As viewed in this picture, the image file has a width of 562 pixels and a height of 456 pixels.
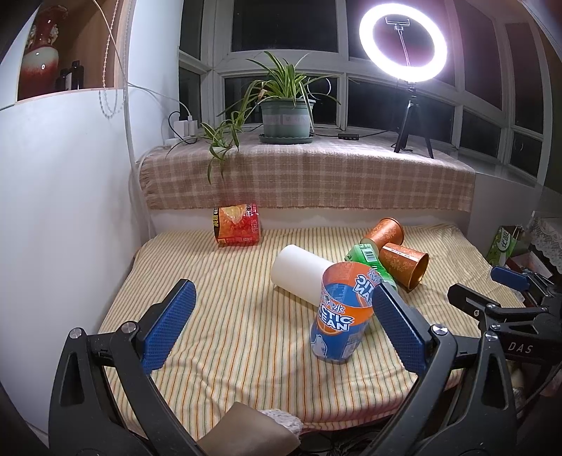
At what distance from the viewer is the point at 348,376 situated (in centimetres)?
20.9

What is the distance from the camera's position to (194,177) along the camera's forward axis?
1.478 feet

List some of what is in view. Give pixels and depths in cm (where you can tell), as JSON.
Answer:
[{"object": "striped table", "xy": [228, 330], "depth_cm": 27.6}, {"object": "white wall", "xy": [63, 218]}, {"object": "white cup", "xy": [302, 277], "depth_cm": 29.7}, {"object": "potted plant", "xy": [286, 116], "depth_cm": 48.2}, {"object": "tripod", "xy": [404, 53]}, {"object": "red cup", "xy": [384, 233], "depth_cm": 39.8}]

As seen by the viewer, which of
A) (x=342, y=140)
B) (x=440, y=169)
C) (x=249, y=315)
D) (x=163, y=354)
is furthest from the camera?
(x=342, y=140)

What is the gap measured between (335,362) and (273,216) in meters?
0.349

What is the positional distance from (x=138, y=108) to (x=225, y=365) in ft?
1.915

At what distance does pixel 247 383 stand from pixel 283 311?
128 millimetres

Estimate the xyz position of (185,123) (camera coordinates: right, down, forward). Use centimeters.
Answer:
(-29.8, -31.0, 57.4)

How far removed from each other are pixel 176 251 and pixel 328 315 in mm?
372

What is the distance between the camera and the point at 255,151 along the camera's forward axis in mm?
436

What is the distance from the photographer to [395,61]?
394 mm

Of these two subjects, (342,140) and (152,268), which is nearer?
(152,268)

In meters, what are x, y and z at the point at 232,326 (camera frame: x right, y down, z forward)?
(-0.070, 0.148, 0.282)

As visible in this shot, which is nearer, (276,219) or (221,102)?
(276,219)

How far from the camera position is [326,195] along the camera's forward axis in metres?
0.477

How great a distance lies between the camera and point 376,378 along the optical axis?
200 millimetres

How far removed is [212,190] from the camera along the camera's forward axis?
466mm

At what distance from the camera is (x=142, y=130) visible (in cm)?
44.0
